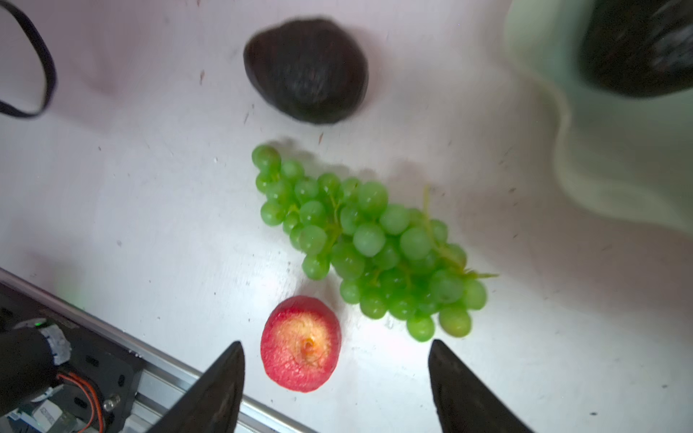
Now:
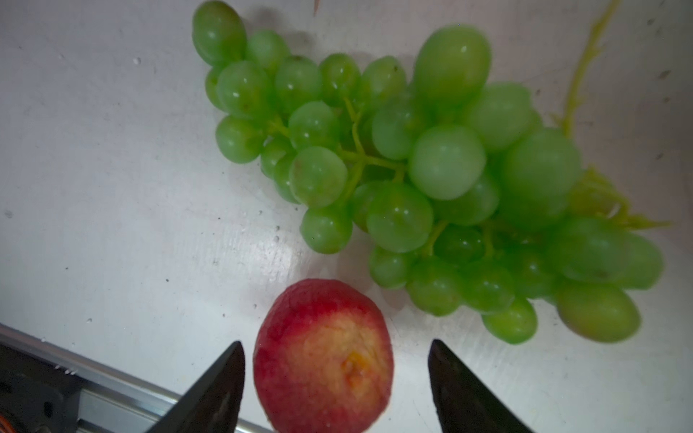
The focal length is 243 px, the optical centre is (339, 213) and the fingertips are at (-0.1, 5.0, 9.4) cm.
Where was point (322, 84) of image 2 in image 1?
[319, 189]
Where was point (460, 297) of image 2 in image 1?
[386, 309]
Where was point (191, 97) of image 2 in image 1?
[245, 182]
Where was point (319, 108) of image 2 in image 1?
[316, 204]
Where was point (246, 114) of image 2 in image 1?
[278, 204]
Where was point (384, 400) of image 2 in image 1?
[328, 369]
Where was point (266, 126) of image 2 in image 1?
[288, 207]
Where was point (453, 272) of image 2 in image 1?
[384, 295]
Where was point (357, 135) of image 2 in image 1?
[336, 216]
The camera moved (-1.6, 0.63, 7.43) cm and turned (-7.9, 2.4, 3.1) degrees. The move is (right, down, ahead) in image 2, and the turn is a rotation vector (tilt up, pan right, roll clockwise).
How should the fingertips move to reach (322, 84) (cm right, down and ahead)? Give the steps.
Same point in image 1: (319, 189)
Lens distortion: small
Without the rotation = (319, 189) rotated by (7.9, -2.4, -3.1) degrees = (306, 156)
Parallax in y = 156 - 84 = 72 px
Pixels from centre = 156 - 213 = -57 px
Depth = (focal length * move down - pixels from centre * move ahead) / parallax = (243 * 0.63 - (-57) * 7.43) / 72 = (153.09 - (-423.51)) / 72 = 576.6 / 72 = 8.0 cm
Right of the camera: about -0.6 cm
Down from the camera: about -4.0 cm
From the fingertips = (right, down, depth) - fingertips = (-0.6, -4.0, 8.0) - (-0.1, 5.0, 9.4) = (-0.5, -9.0, -1.4) cm
Between the fingers? no
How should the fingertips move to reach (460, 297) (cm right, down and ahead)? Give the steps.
Same point in image 1: (386, 309)
Lens distortion: small
Without the rotation = (386, 309) rotated by (7.9, -2.4, -3.1) degrees = (378, 269)
Parallax in x = 378 - 460 = -82 px
Pixels from centre = 378 - 339 = 39 px
Depth = (focal length * move right - pixels from centre * move ahead) / parallax = (243 * (-1.6) - 39 * 7.43) / (-82) = (-388.8 - 289.77) / (-82) = -678.57 / (-82) = 8.3 cm
Right of the camera: about 4.1 cm
Down from the camera: about 2.7 cm
From the fingertips = (right, down, depth) - fingertips = (4.1, 2.7, 8.3) - (-0.1, 5.0, 9.4) = (4.2, -2.3, -1.1) cm
Between the fingers? no
